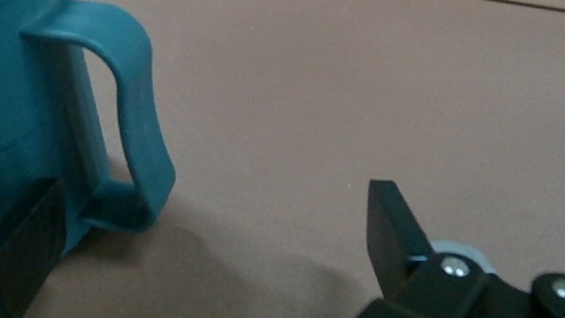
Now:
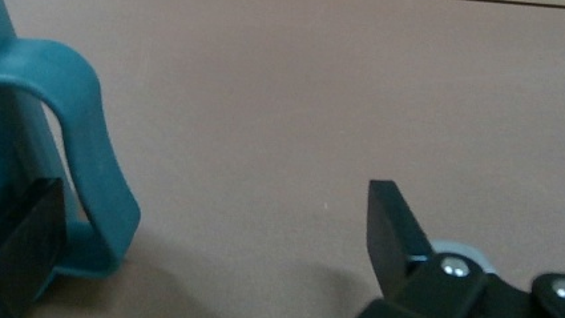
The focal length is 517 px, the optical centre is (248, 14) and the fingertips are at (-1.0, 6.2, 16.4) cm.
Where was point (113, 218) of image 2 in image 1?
[153, 178]
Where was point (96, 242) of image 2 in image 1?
[133, 200]
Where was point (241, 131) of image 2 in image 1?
[267, 110]
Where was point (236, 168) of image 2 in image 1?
[262, 144]
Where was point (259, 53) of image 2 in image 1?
[287, 38]
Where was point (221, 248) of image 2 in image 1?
[248, 216]
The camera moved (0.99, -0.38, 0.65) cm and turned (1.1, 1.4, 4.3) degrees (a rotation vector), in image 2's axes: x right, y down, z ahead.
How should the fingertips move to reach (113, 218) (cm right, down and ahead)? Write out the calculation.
Same point in image 1: (153, 178)
Lens distortion: small
Corrected for the turn = (153, 178) rotated by (-1.1, -1.4, -4.3) degrees = (152, 197)
Shift in x = 152 - 113 = 39 px
Pixels from centre = 152 - 248 = -96 px
Depth = (focal length × move right - pixels from centre × move ahead) / shift = (517 × 0.99 - (-96) × 0.65) / 39 = (511.83 - (-62.4)) / 39 = 574.23 / 39 = 14.7 cm
Right of the camera = (x - centre x) × depth / focal length = (113 - 248) × 14.7 / 517 = -3.8 cm
Down from the camera = (y - centre y) × depth / focal length = (218 - 14) × 14.7 / 517 = 5.8 cm
Offset = (right, down, depth) - fingertips = (-3.8, 5.8, 14.7) - (-1.0, 6.2, 16.4) = (-2.8, -0.4, -1.7) cm
Between the fingers? maybe
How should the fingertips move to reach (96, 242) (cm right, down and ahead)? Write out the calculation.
Same point in image 1: (133, 200)
Lens distortion: small
Corrected for the turn = (133, 200) rotated by (-1.1, -1.4, -4.3) degrees = (134, 221)
Shift in x = 134 - 96 = 38 px
Pixels from centre = 134 - 248 = -114 px
Depth = (focal length × move right - pixels from centre × move ahead) / shift = (517 × 0.99 - (-114) × 0.65) / 38 = (511.83 - (-74.1)) / 38 = 585.93 / 38 = 15.4 cm
Right of the camera = (x - centre x) × depth / focal length = (96 - 248) × 15.4 / 517 = -4.5 cm
Down from the camera = (y - centre y) × depth / focal length = (242 - 14) × 15.4 / 517 = 6.8 cm
Offset = (right, down, depth) - fingertips = (-4.5, 6.8, 15.4) - (-1.0, 6.2, 16.4) = (-3.5, 0.6, -1.0) cm
Between the fingers? maybe
